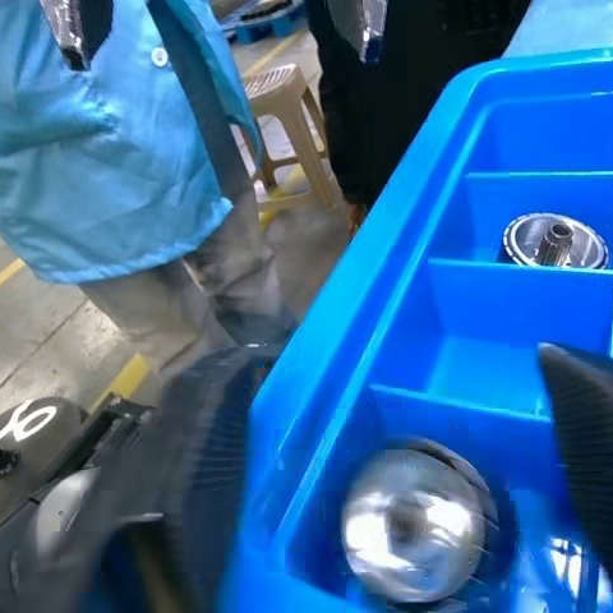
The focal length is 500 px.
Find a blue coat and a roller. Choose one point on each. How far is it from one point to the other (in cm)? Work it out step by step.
Blue coat: at (130, 129), depth ~ 58.2 cm
Roller: at (418, 524), depth ~ 9.9 cm
Difference across the image ~ 36.1 cm
Depth difference = 58.2 - 9.9 = 48.3 cm
Distance = sqrt(difference across the image**2 + depth difference**2) = sqrt(36.1**2 + 48.3**2) = 60.3 cm
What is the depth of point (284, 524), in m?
0.105
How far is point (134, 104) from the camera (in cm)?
57.9
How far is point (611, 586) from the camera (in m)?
0.077
